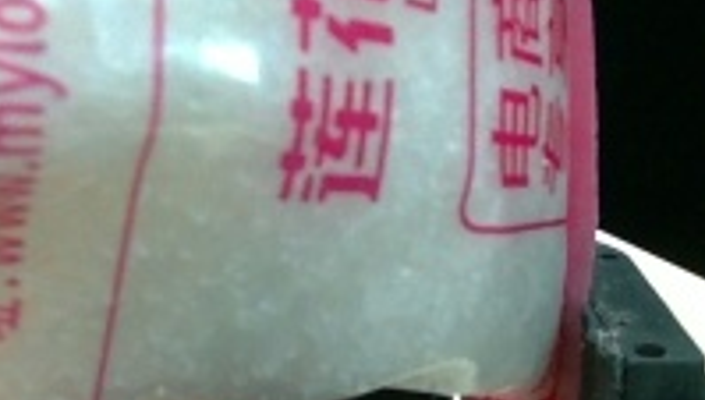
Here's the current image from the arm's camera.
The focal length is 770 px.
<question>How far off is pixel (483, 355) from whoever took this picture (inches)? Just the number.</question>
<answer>2.9</answer>
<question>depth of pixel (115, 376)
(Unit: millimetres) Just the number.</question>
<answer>62</answer>
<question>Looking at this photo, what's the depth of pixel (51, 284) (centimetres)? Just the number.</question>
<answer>5.9</answer>
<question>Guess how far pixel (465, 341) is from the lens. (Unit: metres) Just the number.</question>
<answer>0.072</answer>
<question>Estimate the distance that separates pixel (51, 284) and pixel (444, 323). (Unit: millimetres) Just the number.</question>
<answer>33</answer>
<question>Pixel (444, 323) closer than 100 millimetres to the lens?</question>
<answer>Yes</answer>
